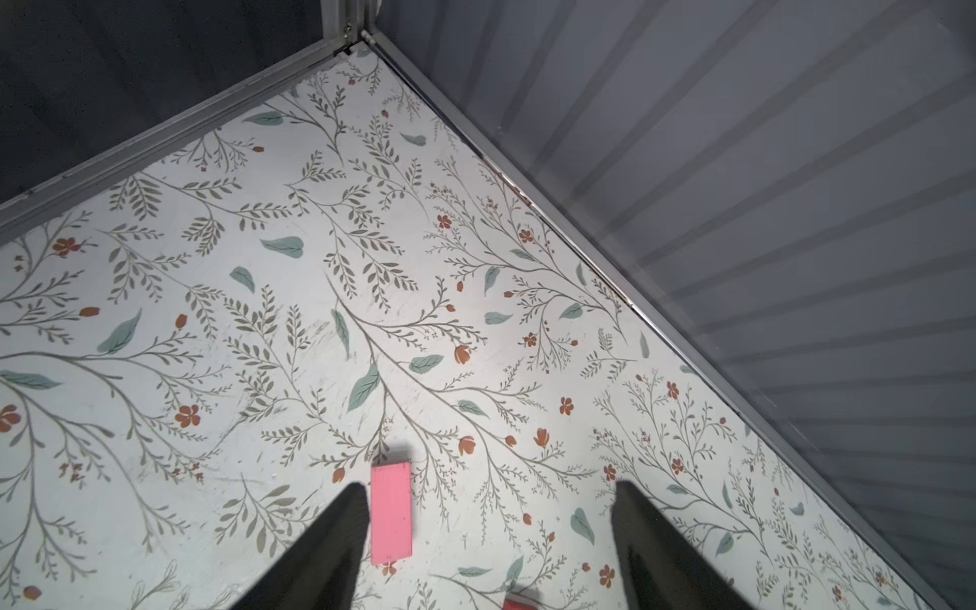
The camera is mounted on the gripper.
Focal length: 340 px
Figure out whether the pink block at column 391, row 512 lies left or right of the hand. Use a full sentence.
To line up with the pink block at column 391, row 512, the gripper must shift left.
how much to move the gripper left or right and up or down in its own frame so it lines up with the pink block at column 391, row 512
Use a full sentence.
The sideways and vertical offset from the gripper's axis to the pink block at column 391, row 512 is 7.0 cm left and 14.9 cm down.
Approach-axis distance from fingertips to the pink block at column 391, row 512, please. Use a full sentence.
The axial distance from the jaws to the pink block at column 391, row 512 is 9.5 cm.
